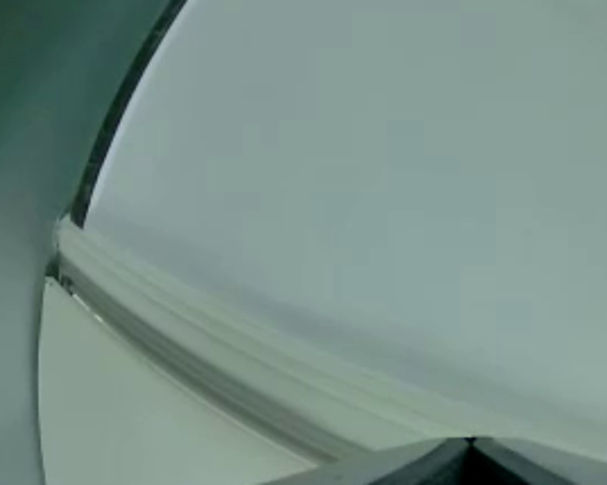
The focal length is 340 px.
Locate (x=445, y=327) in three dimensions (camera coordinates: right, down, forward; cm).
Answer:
(14.3, 9.1, 33.0)

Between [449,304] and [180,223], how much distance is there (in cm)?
43.2

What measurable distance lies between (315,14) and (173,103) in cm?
30.0

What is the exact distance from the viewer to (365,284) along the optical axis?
1.275ft

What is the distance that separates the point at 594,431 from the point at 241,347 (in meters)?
0.42

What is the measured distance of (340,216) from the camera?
0.42 m

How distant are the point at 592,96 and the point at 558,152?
90 mm

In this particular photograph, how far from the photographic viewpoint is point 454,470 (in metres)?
0.08

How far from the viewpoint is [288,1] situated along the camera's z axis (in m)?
0.56

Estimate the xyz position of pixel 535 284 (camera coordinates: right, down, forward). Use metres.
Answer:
(0.228, 0.041, 0.285)

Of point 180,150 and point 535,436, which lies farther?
point 180,150

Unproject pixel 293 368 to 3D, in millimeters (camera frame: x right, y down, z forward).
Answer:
(-18, 145, 402)

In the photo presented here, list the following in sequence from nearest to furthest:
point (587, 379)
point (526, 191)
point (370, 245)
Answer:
point (587, 379)
point (526, 191)
point (370, 245)

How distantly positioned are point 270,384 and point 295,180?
0.838ft

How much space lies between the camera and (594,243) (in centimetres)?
25.6

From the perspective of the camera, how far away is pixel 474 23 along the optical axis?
14.80 inches

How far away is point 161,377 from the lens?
48.6 centimetres

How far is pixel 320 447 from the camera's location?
354 millimetres

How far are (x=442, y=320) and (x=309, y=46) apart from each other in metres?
0.44

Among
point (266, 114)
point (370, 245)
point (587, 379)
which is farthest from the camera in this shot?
point (266, 114)

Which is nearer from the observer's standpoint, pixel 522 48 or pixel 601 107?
pixel 601 107

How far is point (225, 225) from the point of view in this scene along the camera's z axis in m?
0.52
